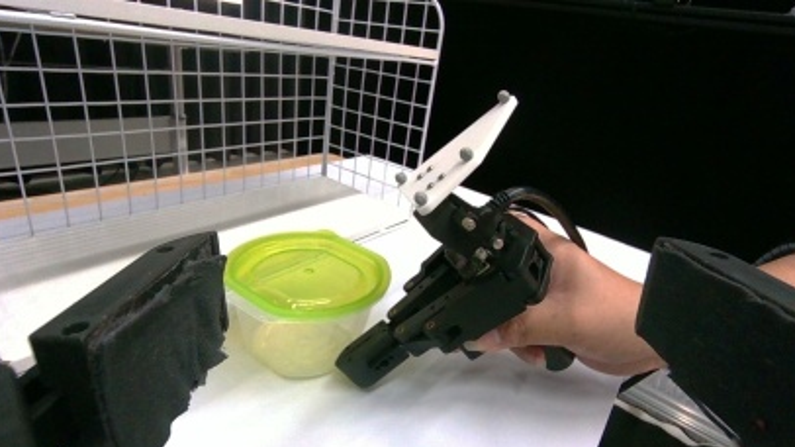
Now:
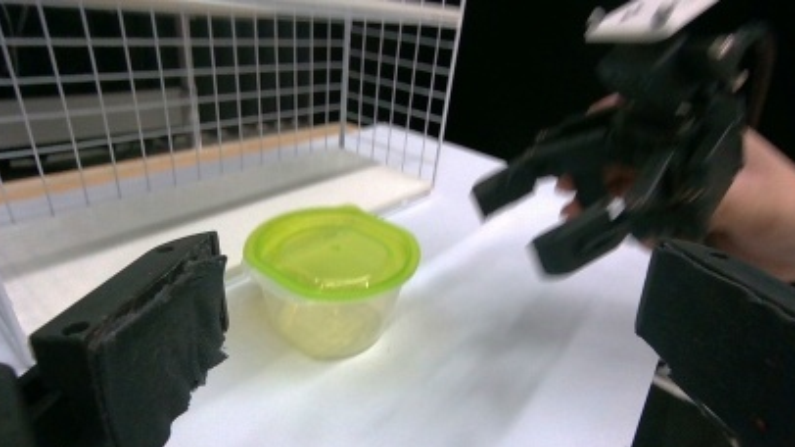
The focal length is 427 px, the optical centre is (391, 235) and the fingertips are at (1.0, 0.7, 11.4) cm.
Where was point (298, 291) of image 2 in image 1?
[272, 310]
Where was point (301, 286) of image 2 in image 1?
[275, 307]
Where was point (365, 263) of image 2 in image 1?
[337, 285]
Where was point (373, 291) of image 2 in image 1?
[344, 311]
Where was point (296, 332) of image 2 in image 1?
[268, 351]
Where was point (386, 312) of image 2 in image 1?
[356, 333]
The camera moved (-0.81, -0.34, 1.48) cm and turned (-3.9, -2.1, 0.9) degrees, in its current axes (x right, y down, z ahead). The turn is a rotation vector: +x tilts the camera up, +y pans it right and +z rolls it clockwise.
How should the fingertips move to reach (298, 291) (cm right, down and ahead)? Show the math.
Match in image 1: (272, 310)
Lens distortion: small
Corrected for the turn = (272, 310) rotated by (3.9, 2.1, -0.9) degrees = (291, 281)
Disparity in y = 281 - 291 = -10 px
Pixels from centre = 281 - 235 = 46 px
Depth = (focal length * move down - pixels from centre * move ahead) / disparity = (427 * (-0.34) - 46 * 1.48) / (-10) = (-145.18 - 68.08) / (-10) = -213.26 / (-10) = 21.3 cm
Right of the camera = (x - centre x) * depth / focal length = (298 - 391) * 21.3 / 427 = -4.6 cm
Down from the camera = (y - centre y) * depth / focal length = (291 - 235) * 21.3 / 427 = 2.8 cm
Offset = (right, down, depth) - fingertips = (-4.6, 2.8, 21.3) - (1.0, 0.7, 11.4) = (-5.6, 2.1, 9.9) cm
Is that point where the fingertips would close? no
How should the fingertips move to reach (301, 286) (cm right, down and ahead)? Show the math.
Match in image 1: (275, 307)
Lens distortion: small
Corrected for the turn = (275, 307) rotated by (3.9, 2.1, -0.9) degrees = (294, 279)
Disparity in x = 294 - 301 = -7 px, too small to triangulate
Depth by eye ~ 22.6 cm
Right of the camera = (x - centre x) * depth / focal length = (301 - 391) * 22.6 / 427 = -4.8 cm
Down from the camera = (y - centre y) * depth / focal length = (286 - 235) * 22.6 / 427 = 2.7 cm
Offset = (right, down, depth) - fingertips = (-4.8, 2.7, 22.6) - (1.0, 0.7, 11.4) = (-5.8, 2.0, 11.2) cm
Is that point where the fingertips would close? no
